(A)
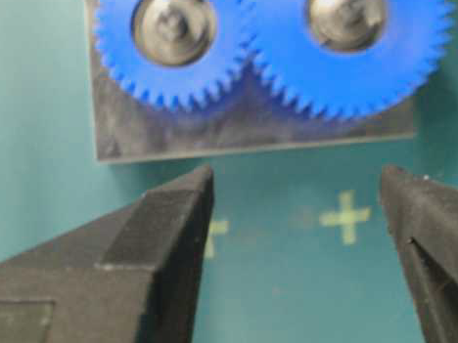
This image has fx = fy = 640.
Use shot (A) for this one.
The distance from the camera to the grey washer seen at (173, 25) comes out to 25.7 cm.
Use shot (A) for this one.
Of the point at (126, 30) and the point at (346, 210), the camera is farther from the point at (346, 210).
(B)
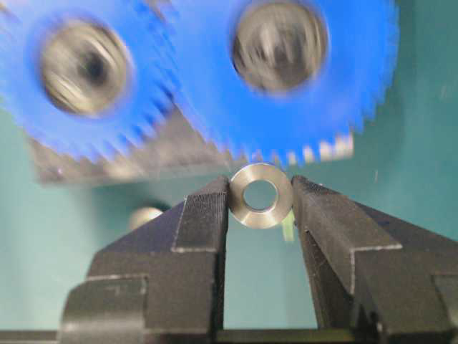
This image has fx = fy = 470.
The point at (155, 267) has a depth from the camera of 8.7 cm.
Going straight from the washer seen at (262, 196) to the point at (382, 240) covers 15.6 cm.
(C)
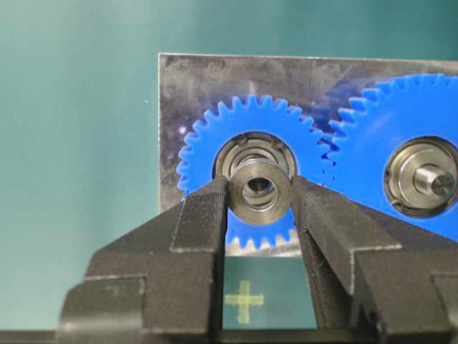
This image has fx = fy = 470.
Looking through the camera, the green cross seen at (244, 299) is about 27.3 cm away.
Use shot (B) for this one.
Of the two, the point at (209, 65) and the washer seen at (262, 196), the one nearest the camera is the point at (209, 65).
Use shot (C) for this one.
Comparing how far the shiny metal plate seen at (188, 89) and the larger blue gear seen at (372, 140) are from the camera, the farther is the shiny metal plate.
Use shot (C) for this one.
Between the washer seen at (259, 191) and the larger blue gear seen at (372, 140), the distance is 5.2 cm.
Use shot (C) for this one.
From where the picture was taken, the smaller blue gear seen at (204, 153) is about 19.0 cm away.
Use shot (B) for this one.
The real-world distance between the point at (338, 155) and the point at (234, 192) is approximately 9.8 cm.
